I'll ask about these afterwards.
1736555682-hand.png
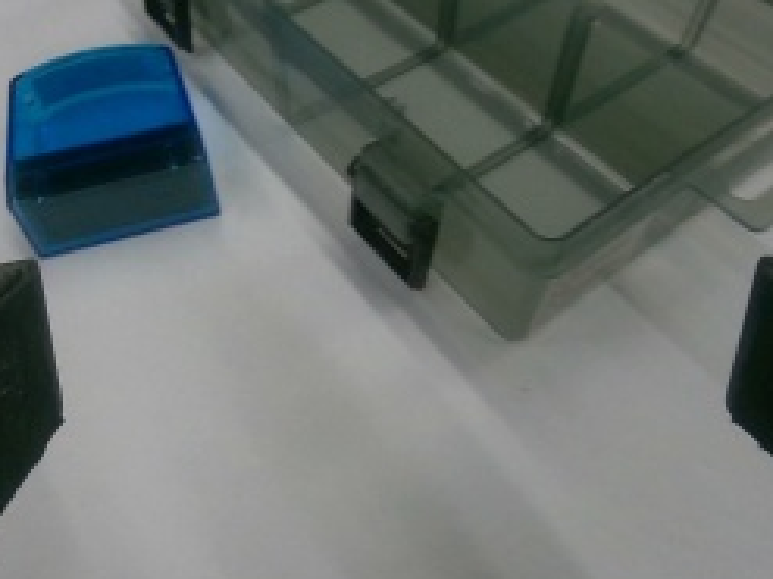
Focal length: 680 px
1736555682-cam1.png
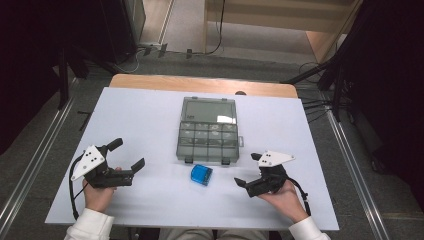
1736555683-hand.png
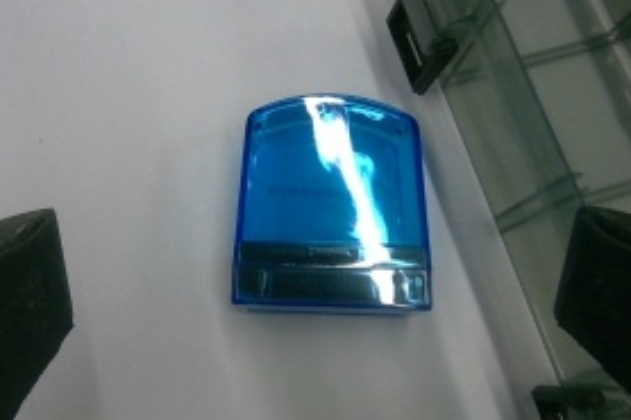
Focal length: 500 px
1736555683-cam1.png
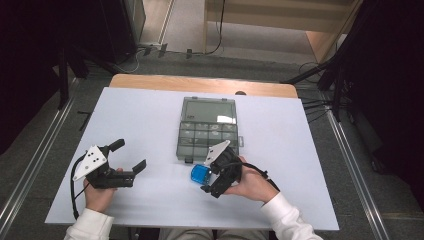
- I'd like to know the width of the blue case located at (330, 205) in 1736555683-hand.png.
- approximately 0.049 m
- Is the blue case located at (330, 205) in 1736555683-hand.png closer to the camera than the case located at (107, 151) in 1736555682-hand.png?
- yes
